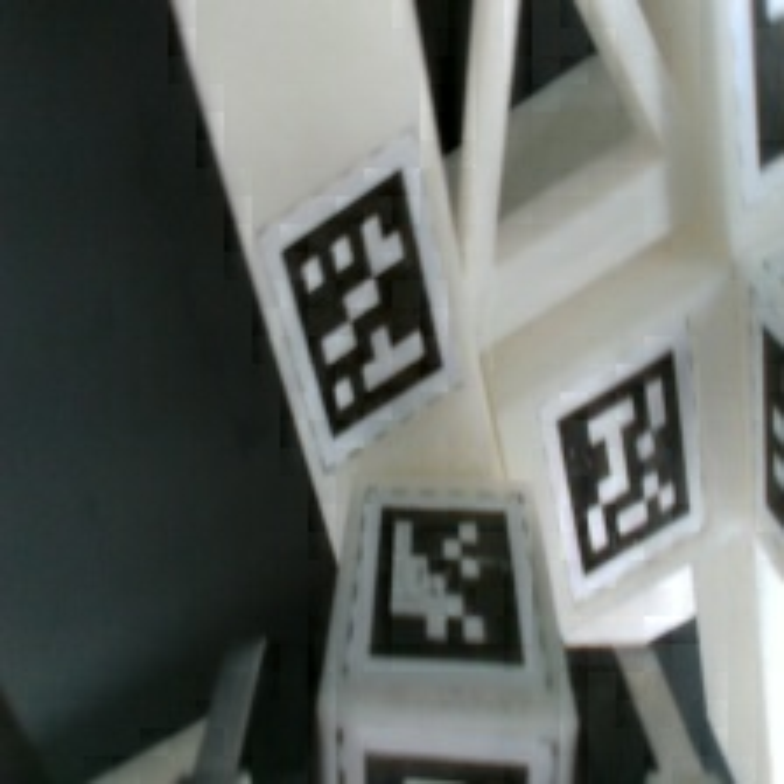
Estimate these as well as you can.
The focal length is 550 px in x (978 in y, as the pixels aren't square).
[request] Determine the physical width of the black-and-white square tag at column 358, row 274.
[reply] The black-and-white square tag at column 358, row 274: about 2.5 cm.
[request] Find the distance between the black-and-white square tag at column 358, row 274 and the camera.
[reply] Its depth is about 8.4 cm.
